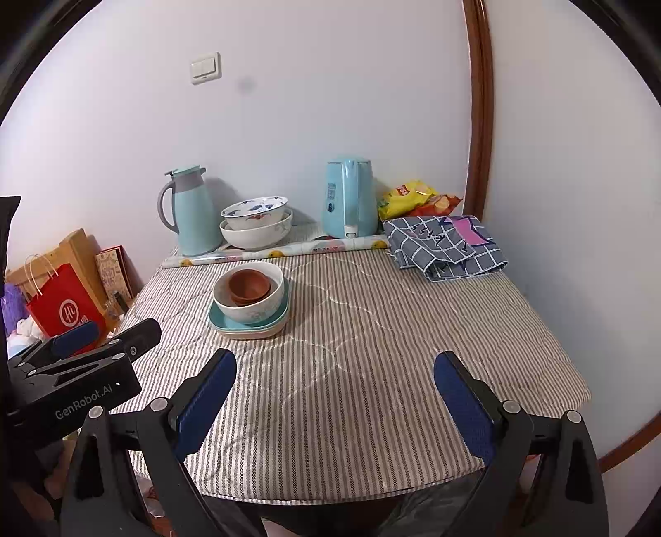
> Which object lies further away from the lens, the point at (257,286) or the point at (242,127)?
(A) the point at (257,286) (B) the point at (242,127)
B
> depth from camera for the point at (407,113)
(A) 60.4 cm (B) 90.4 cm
A
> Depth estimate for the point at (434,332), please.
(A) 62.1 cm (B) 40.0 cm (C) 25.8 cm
B
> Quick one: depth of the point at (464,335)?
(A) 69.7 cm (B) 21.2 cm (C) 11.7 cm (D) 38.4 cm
D
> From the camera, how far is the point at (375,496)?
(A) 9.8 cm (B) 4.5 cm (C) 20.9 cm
C
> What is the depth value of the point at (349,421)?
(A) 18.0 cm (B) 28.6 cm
B
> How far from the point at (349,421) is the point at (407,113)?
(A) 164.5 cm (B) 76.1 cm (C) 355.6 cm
B
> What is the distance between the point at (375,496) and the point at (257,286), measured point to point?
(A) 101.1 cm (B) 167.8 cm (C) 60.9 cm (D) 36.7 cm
D
